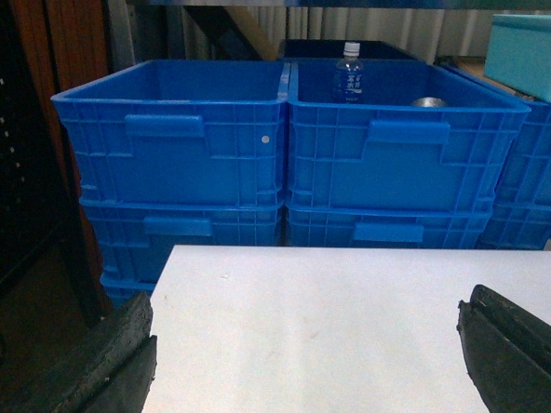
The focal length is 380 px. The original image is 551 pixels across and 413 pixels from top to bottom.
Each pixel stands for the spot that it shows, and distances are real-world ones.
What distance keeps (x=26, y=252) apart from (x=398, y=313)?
2.706 feet

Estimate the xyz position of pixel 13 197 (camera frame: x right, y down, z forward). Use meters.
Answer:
(-0.571, -0.019, 0.818)

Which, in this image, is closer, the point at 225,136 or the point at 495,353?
the point at 495,353

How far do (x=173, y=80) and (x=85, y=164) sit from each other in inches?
15.73

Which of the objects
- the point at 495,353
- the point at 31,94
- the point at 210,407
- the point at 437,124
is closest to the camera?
the point at 495,353

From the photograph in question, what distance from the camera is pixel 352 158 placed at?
526 millimetres

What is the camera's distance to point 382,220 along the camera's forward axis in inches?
22.37

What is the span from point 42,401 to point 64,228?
1.027 meters

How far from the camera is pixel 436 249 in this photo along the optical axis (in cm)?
56.2

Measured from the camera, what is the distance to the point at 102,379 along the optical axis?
3.04 inches

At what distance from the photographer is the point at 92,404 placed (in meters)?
0.075

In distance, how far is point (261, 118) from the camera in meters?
0.499

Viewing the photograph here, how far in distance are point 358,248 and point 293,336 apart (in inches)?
7.79

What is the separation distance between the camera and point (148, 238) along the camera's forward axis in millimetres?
592

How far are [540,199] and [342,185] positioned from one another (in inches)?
12.45

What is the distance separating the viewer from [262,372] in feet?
1.224

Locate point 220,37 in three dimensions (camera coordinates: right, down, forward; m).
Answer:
(-0.184, -0.561, 1.267)

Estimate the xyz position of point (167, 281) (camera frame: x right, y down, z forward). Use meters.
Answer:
(-0.143, 0.100, 0.498)

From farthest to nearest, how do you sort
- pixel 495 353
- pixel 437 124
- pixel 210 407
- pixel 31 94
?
pixel 31 94, pixel 437 124, pixel 210 407, pixel 495 353

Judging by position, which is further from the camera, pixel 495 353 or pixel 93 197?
pixel 93 197

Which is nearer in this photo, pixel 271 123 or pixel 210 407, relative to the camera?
pixel 210 407

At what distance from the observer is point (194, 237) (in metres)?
0.589

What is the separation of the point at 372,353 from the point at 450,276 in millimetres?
186
